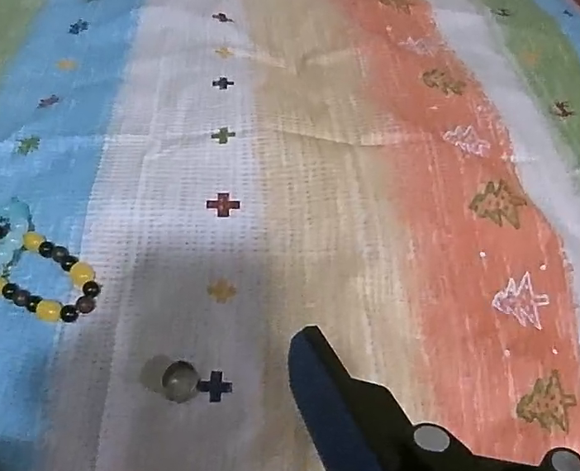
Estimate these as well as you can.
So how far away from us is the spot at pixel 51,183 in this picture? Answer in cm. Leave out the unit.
30.9
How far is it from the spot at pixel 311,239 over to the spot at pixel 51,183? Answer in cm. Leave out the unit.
17.4
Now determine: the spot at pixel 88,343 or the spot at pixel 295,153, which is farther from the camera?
spot at pixel 295,153
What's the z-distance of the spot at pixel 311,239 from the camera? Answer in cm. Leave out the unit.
30.2
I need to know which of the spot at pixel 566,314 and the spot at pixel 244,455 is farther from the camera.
spot at pixel 566,314
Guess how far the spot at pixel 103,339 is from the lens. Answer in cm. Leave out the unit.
25.0
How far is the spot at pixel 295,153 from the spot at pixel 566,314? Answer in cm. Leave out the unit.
21.3
